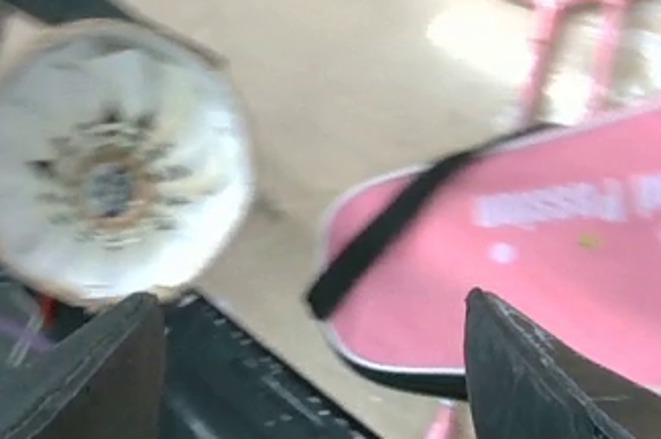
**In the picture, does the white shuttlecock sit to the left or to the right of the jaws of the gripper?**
Left.

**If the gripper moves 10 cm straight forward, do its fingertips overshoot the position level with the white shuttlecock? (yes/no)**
Yes.

